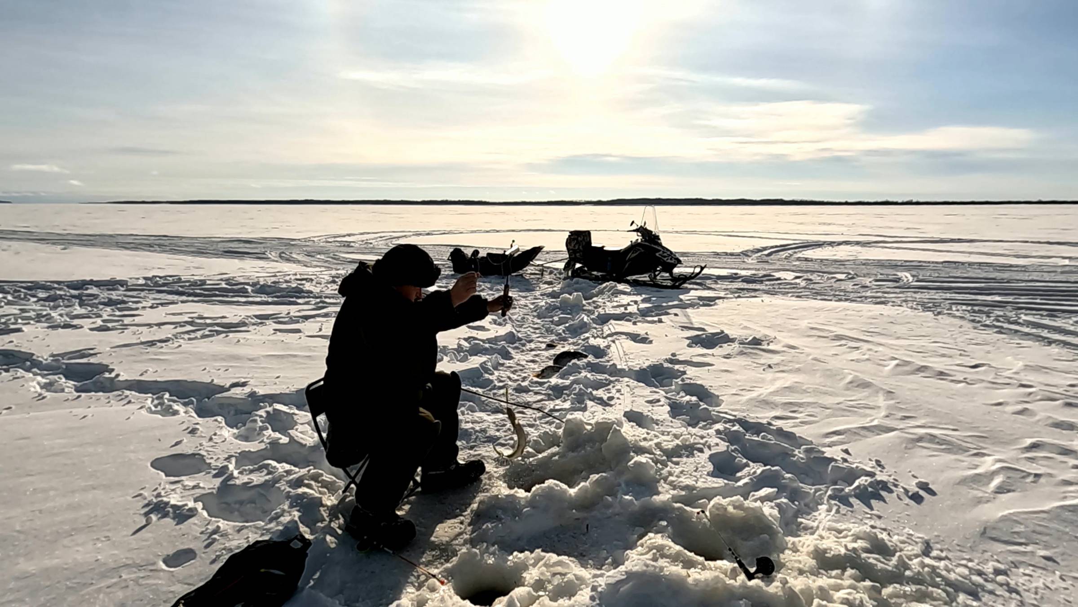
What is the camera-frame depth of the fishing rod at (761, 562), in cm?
252.5
